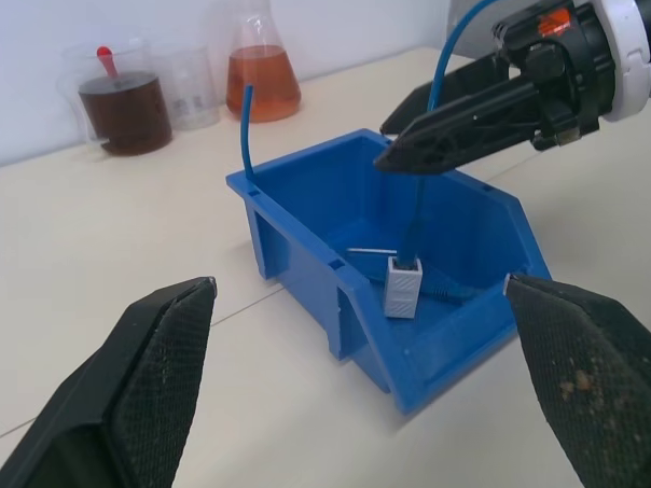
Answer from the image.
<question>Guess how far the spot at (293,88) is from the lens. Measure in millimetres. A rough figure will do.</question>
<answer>615</answer>
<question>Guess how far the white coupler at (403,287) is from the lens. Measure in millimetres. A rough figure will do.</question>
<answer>267</answer>
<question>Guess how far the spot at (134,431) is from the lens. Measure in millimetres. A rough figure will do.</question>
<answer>62</answer>
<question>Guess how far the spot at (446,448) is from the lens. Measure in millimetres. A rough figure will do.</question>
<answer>209</answer>
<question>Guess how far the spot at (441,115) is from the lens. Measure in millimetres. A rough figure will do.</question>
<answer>189</answer>
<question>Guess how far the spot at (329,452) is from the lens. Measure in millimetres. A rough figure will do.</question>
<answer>213</answer>
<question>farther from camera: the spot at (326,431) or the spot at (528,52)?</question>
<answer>spot at (326,431)</answer>
